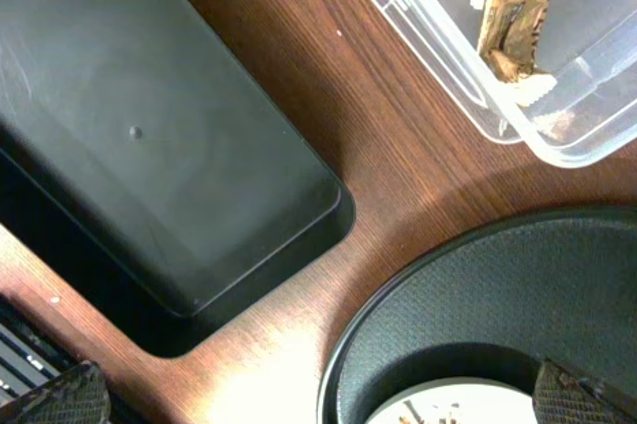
Q1. wrist camera: gripper needs up or down to point at the shallow black rectangular tray at (75, 98)? Tell me briefly.
A1. In the picture, up.

Q2. Is the shallow black rectangular tray at (75, 98) to the gripper's left or to its right? Tell me briefly.
A2. The shallow black rectangular tray at (75, 98)? left.

Q3. Looking at the image, is the round tray at (610, 289) situated on the gripper's left or right? Tell me briefly.
A3. Confirmed: right.

